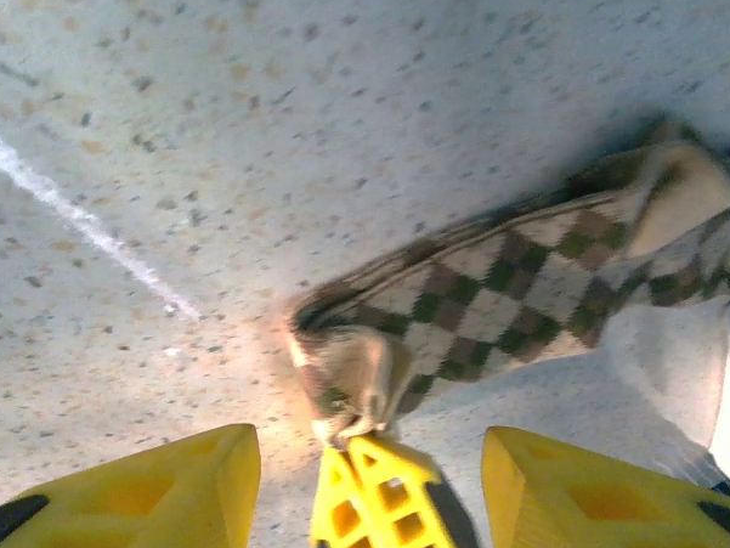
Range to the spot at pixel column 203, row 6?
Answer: ~9.2cm
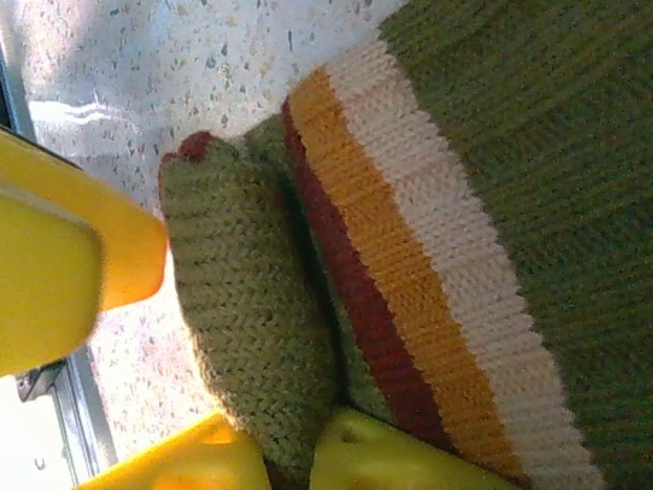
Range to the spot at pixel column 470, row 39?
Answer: ~7.2cm
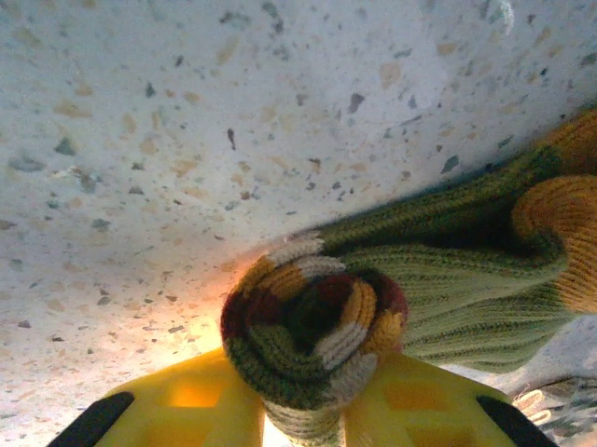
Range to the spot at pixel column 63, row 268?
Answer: ~6.7cm
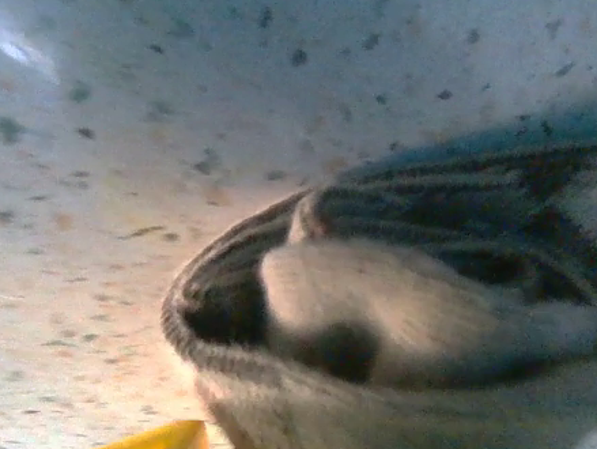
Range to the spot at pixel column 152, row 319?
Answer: ~10.1cm
